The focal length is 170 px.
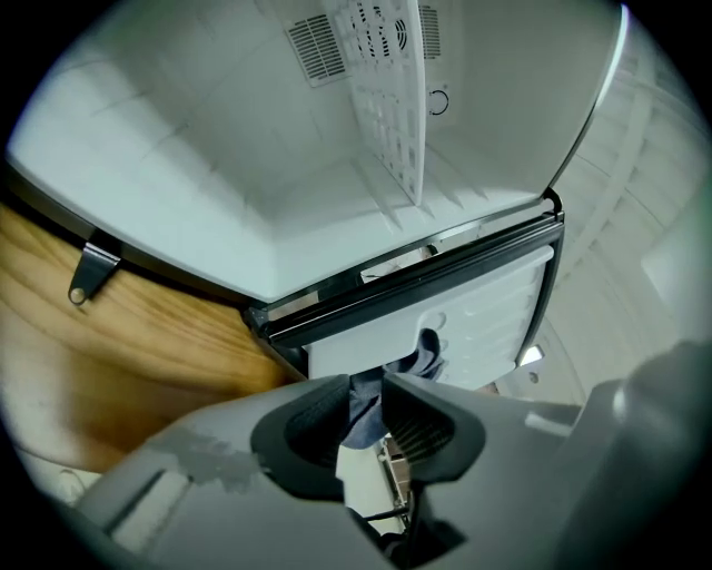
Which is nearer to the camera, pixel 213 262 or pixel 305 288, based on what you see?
pixel 213 262

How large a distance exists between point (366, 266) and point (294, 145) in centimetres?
22.9

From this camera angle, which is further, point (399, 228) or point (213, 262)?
point (399, 228)

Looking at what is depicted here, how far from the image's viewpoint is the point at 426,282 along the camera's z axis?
0.561 ft

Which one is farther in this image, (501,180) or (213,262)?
(501,180)

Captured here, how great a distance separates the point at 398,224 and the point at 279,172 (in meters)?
0.226

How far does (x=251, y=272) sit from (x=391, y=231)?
0.170 metres

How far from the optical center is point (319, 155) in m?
0.233

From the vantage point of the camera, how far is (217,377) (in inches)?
5.31

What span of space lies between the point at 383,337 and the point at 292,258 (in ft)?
0.477

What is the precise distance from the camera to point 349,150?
23.9cm

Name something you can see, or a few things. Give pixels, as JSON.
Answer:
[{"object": "cloth", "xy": [418, 360]}, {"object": "wire shelf", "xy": [389, 100]}]

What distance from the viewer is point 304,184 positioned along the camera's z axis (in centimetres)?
24.1

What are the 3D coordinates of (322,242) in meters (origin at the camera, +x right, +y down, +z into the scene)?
(-0.050, -0.058, 0.197)

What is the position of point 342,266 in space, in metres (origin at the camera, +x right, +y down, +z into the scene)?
(-0.023, -0.026, 0.186)

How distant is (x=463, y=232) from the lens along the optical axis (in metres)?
0.184

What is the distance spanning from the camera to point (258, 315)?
199 millimetres

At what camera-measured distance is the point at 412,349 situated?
151 millimetres
